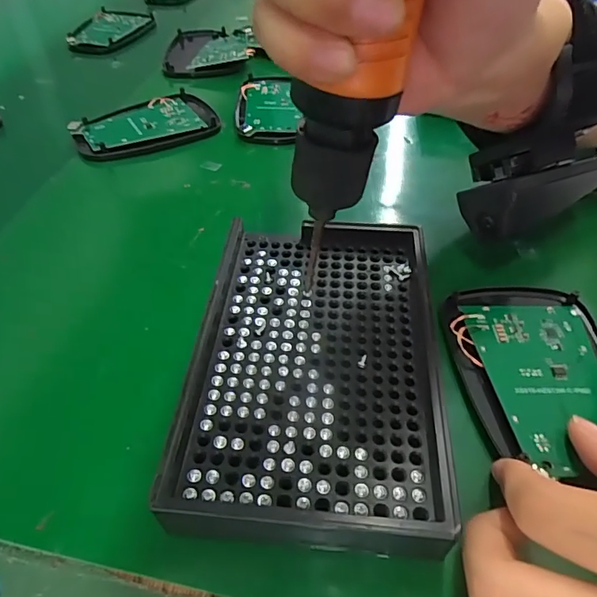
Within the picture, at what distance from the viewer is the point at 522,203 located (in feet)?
0.674

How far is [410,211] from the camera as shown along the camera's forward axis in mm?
271

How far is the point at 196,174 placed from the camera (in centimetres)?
29.3

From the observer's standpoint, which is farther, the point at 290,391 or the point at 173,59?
the point at 173,59

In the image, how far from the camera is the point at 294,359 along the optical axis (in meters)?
0.181

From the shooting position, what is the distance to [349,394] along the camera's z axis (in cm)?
17.1

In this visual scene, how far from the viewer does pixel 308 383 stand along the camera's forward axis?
17.4cm

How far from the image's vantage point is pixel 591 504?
4.57 inches

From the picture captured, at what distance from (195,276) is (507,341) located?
5.91 inches

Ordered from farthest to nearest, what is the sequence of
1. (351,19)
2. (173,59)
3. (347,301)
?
(173,59), (347,301), (351,19)

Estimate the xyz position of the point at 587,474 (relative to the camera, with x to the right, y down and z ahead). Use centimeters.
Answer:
(9.7, 5.9, 15.6)

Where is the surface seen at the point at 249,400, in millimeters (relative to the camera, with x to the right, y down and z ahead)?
(-18, 37, 170)

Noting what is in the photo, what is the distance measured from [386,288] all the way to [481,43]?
0.332 ft

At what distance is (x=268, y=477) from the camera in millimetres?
150

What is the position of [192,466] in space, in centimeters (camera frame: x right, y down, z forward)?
(-3.5, 5.5, 15.3)

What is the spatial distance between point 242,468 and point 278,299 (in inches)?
2.95

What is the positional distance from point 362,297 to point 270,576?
11.1 cm

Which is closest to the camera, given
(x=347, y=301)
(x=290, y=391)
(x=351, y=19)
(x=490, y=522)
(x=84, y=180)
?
(x=351, y=19)

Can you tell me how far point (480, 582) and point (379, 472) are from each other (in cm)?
4.1

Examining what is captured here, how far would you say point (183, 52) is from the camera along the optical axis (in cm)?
45.2

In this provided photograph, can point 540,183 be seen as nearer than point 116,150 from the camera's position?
Yes

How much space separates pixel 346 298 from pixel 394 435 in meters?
0.064
